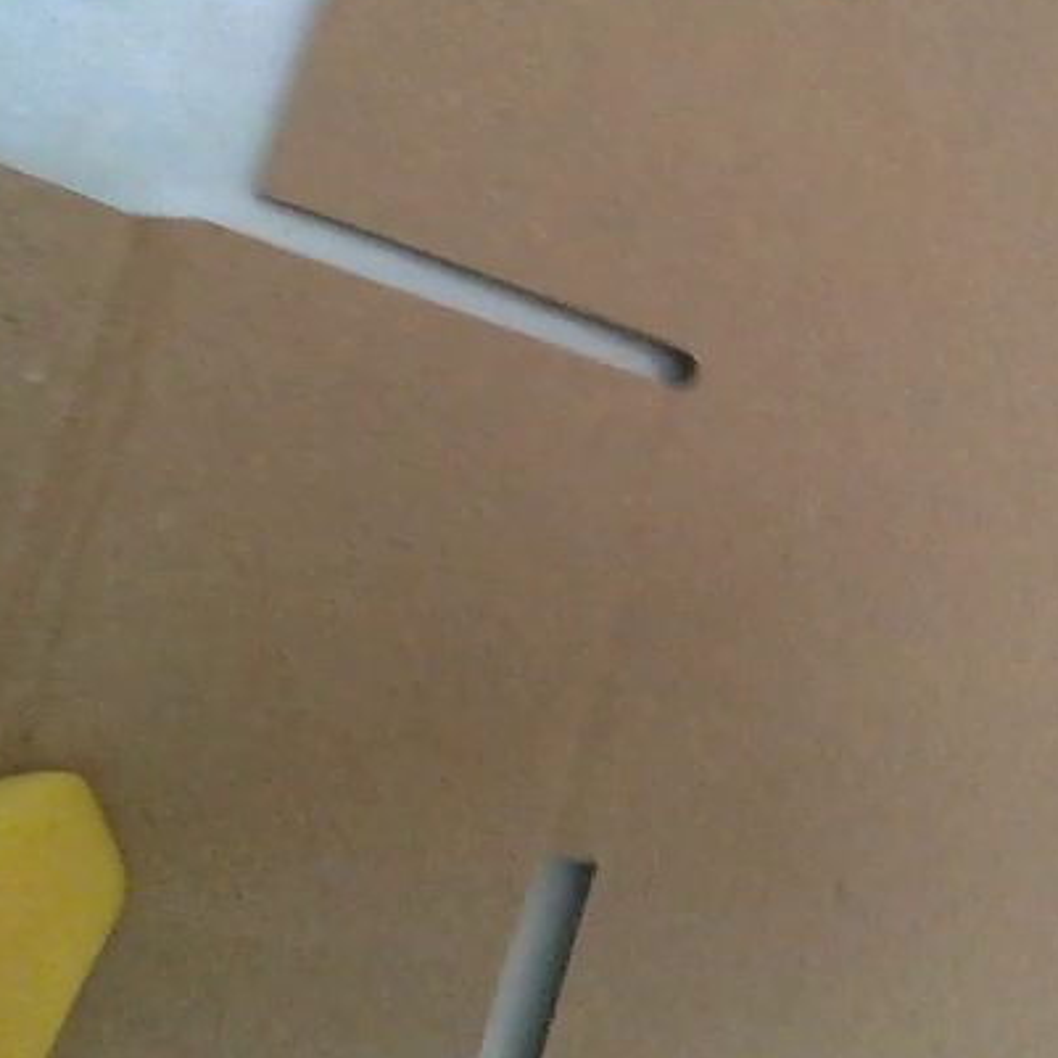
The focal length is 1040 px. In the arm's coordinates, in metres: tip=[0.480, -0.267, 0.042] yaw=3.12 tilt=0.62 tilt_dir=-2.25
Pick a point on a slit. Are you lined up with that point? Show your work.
Slit: pixel (542, 948)
Spot straight below the gripper: (533, 766)
Error right in the picture ≈ 0.001 m
Error up in the picture ≈ -0.020 m
Picture right, in the arm's axes = (cos(yaw), sin(yaw)) = (cos(3.12), sin(3.12)) = (-1.000, 0.022)
Picture up, in the arm's axes = (-sin(yaw), cos(yaw)) = (-0.022, -1.000)
Move = error right × picture right + error up × picture up = 0.001 × (-1.000, 0.022) + (-0.020) × (-0.022, -1.000) = (-0.001, 0.020) m
Goal = tip + move = (0.480, -0.267) + (-0.001, 0.020) = (0.479, -0.247) m
Length of the move = √((-0.001)² + 0.020²) = 0.02002 m
Lined up (within 0.02 m)? 0.02002 ≥ 0.02, so no
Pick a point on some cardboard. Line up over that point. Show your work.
Cardboard: pixel (1040, 241)
Spot straight below the gripper: (533, 766)
Error right in the picture ≈ 0.069 m
Error up in the picture ≈ 0.060 m
Picture right, in the arm's axes = (cos(yaw), sin(yaw)) = (cos(3.12), sin(3.12)) = (-1.000, 0.022)
Picture up, in the arm's axes = (-sin(yaw), cos(yaw)) = (-0.022, -1.000)
Move = error right × picture right + error up × picture up = 0.069 × (-1.000, 0.022) + 0.060 × (-0.022, -1.000) = (-0.070, -0.058) m
Goal = tip + move = (0.480, -0.267) + (-0.070, -0.058) = (0.410, -0.325) m
Length of the move = √((-0.070)² + (-0.058)²) = 0.091 m
Lined up before the move (within 0.02 m)? 0.091 ≥ 0.02, so no
